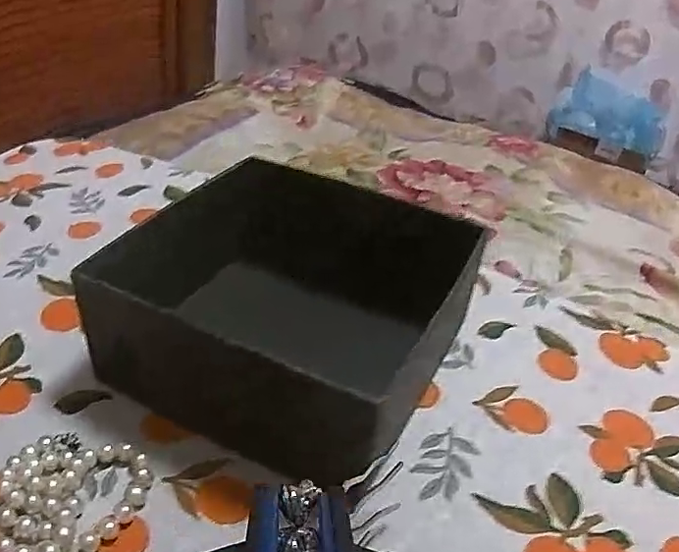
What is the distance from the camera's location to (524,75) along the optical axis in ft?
6.354

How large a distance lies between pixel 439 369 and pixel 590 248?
33.03 inches

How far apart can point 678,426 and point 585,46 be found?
188.5 cm

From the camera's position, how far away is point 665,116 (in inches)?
69.52

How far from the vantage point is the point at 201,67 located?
7.222ft

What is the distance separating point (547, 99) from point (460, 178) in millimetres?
996

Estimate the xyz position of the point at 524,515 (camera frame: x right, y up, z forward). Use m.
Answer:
(0.071, -0.088, 0.208)

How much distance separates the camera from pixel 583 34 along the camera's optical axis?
5.864 ft

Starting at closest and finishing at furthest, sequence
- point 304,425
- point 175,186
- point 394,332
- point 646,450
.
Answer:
point 304,425 → point 646,450 → point 394,332 → point 175,186

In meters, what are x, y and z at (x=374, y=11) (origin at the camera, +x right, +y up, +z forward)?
(0.135, 0.956, 2.031)

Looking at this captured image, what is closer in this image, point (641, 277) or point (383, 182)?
point (641, 277)

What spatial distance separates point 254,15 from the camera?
2.220m

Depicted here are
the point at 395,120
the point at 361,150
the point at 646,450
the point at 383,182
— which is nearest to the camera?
the point at 646,450

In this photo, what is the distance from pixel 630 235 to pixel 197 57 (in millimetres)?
1688

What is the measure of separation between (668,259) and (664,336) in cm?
28.5

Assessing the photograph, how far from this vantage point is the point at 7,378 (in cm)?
23.8

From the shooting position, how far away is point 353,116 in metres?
1.377

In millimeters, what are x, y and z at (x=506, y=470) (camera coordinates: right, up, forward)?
(67, -75, 225)

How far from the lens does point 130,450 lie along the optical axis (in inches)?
8.22

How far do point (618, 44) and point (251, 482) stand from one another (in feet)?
6.584

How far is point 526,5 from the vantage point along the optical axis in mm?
1815

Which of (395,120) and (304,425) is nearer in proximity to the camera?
(304,425)

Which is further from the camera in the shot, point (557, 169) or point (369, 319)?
point (557, 169)
